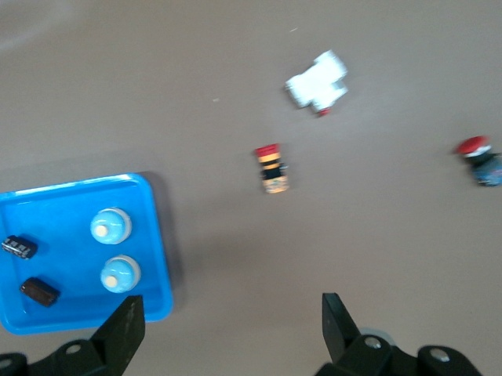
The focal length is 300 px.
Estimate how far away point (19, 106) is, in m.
0.536
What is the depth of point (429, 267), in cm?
50.8
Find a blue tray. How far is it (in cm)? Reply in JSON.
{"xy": [51, 215], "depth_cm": 55.1}
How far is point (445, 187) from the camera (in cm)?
49.1
